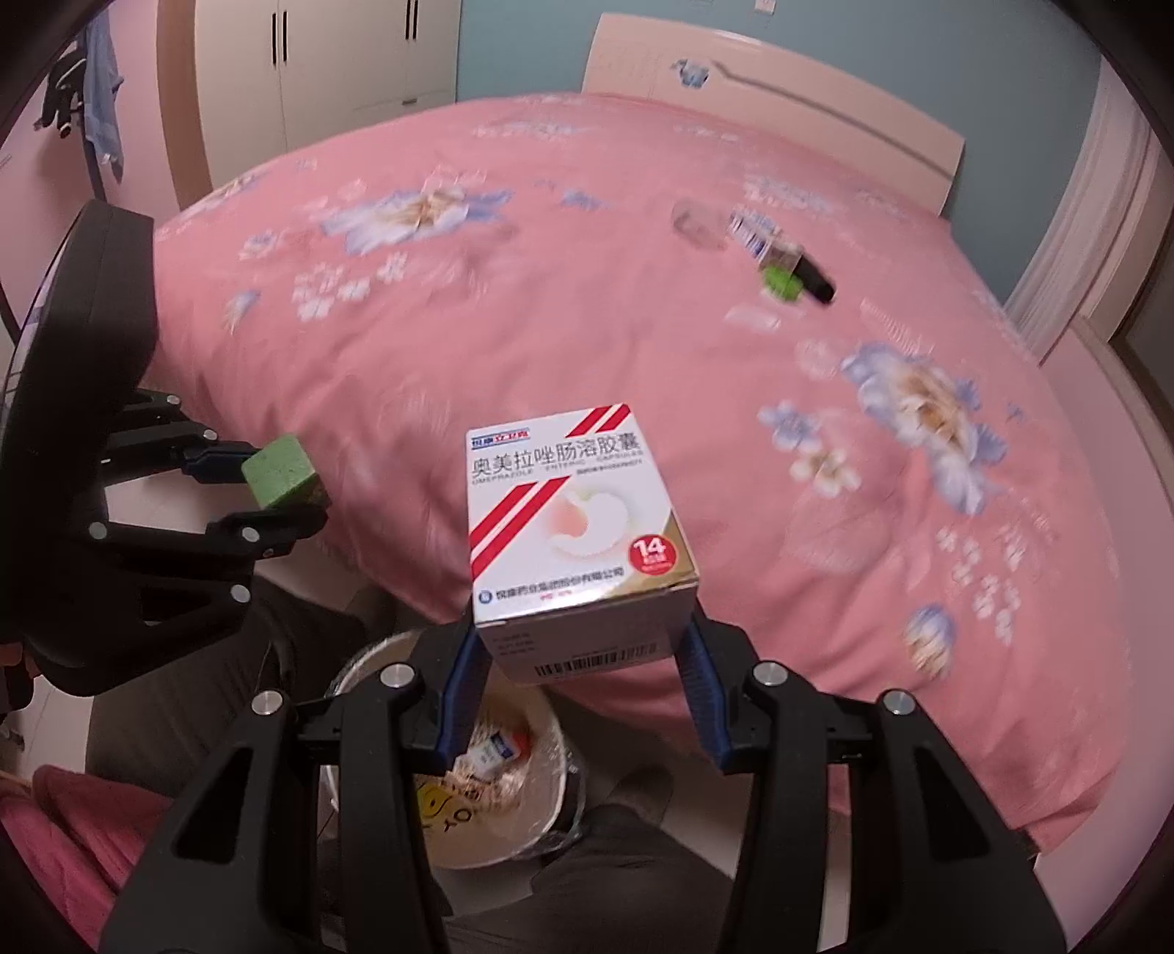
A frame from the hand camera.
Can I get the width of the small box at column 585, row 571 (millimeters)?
43 millimeters
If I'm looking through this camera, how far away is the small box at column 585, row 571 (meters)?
0.084 meters
